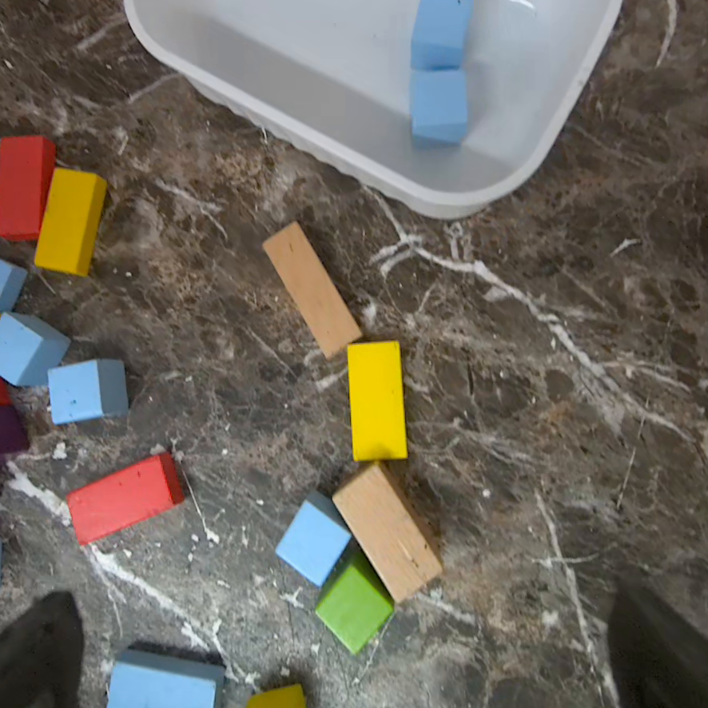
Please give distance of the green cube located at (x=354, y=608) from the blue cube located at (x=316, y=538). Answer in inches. 1.4 inches
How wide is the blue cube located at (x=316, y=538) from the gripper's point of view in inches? 1.2 inches
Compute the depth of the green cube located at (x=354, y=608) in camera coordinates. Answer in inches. 10.7 inches
